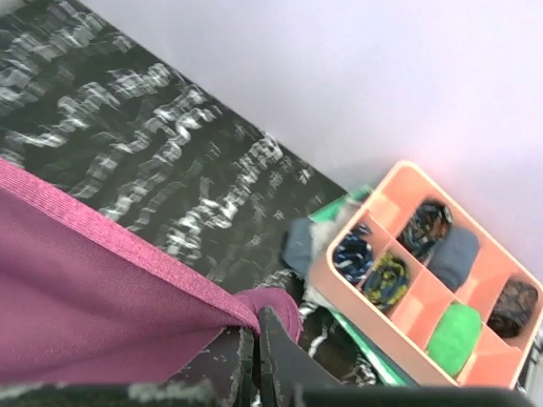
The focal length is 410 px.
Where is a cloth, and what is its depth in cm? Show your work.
Location: (453, 257)
Endpoints: (439, 242), (470, 269)
Size in pixels = √((470 − 439)² + (269 − 242)²) = 41 px
Actual size ≈ 5.7 cm
Depth = focal length × actual size ÷ size in pixels = 410 × 5.7 ÷ 41 = 57.0 cm
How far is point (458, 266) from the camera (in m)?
0.578
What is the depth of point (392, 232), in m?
0.608
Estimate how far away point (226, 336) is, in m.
0.108
